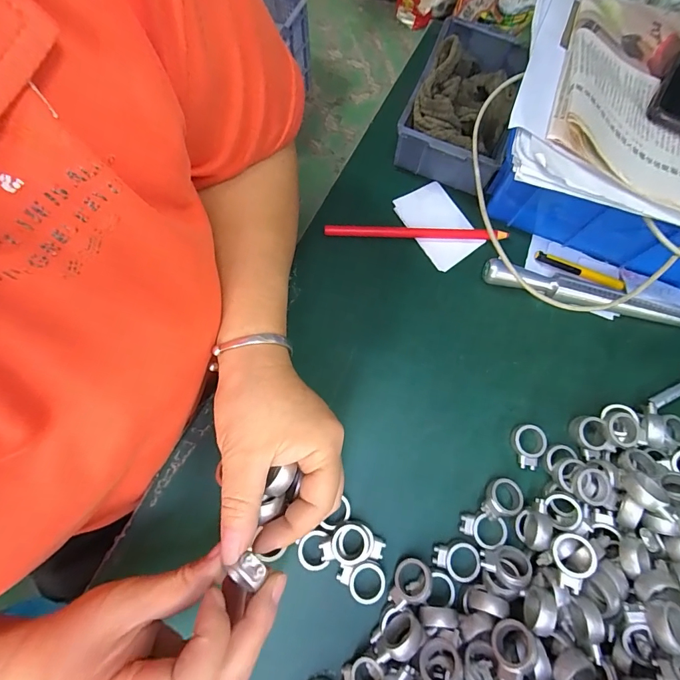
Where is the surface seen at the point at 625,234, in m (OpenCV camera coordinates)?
(0.240, -0.089, 0.299)

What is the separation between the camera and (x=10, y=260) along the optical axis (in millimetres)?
130

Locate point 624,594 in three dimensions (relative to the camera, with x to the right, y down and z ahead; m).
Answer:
(0.183, 0.163, 0.239)

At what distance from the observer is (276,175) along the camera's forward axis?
0.265 metres

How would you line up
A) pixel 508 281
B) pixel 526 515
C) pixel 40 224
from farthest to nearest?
pixel 508 281, pixel 526 515, pixel 40 224

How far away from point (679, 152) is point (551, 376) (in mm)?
187

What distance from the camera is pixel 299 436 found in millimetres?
212

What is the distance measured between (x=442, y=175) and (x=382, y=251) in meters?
0.095

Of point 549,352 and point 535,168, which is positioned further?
point 549,352

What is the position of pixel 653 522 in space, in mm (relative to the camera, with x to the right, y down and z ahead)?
(218, 126, 255)

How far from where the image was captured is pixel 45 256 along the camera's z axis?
0.135 metres

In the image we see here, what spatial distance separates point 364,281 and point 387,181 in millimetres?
110

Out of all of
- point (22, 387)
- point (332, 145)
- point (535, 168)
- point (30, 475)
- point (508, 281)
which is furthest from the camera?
point (332, 145)

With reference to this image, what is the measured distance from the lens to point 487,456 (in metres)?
0.302

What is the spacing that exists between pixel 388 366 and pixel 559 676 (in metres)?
0.220

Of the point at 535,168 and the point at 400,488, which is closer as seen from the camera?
the point at 535,168

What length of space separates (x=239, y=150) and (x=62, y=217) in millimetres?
120

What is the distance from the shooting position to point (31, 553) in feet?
0.689

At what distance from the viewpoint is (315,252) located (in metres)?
0.341

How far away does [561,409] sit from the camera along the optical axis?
311mm

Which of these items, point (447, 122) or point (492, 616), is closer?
point (492, 616)

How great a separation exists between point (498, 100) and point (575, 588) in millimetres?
388

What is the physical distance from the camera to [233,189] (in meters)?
0.250
